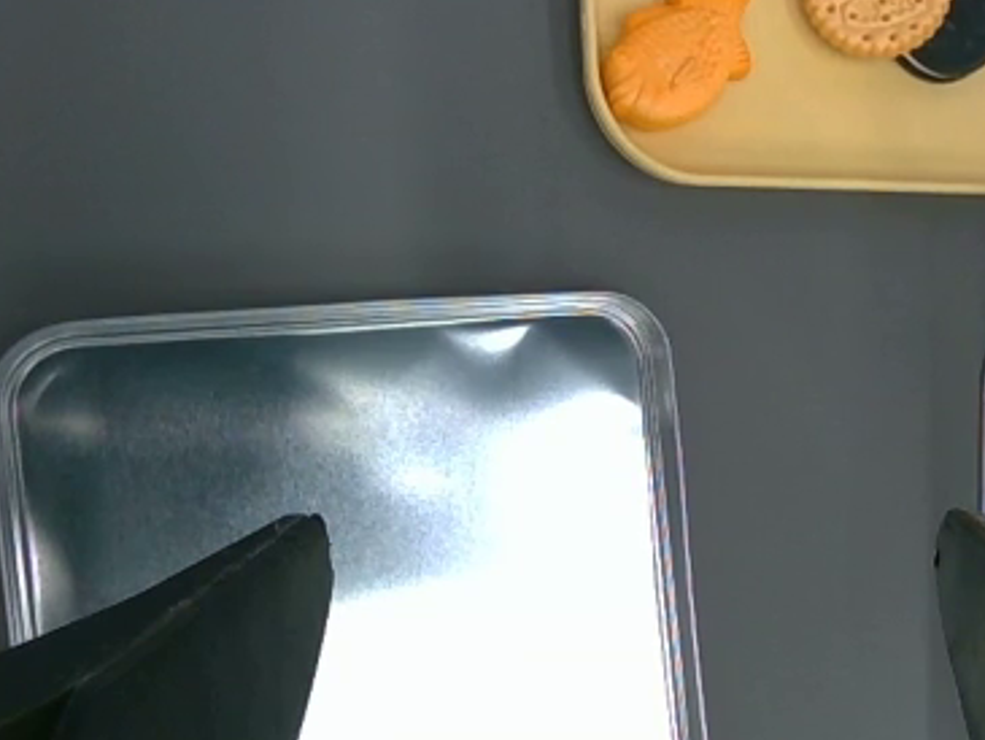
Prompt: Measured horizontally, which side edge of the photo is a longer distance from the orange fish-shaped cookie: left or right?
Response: left

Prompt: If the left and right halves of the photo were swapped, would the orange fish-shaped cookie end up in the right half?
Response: no

